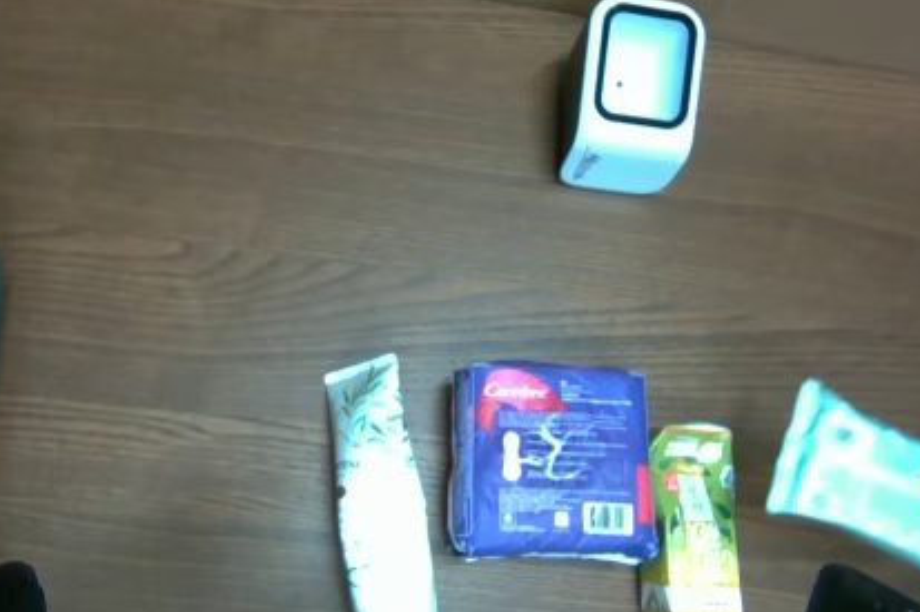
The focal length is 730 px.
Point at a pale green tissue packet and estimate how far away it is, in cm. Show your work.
Pixel: (858, 477)
Endpoints: (856, 533), (895, 429)
Span in pixels = sqrt((895 - 856)**2 + (533 - 429)**2) = 111 px
Physical span ~ 7.2 cm
Depth = focal length * physical span / span in pixels = 730 * 7.2 / 111 = 47.4 cm
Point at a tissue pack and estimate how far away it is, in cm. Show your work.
Pixel: (551, 477)
Endpoints: (452, 458), (646, 464)
Span in pixels = sqrt((646 - 452)**2 + (464 - 458)**2) = 194 px
Physical span ~ 12.6 cm
Depth = focal length * physical span / span in pixels = 730 * 12.6 / 194 = 47.4 cm
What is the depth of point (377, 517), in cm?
44.4
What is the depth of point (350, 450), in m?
0.454
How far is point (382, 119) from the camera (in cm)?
56.8
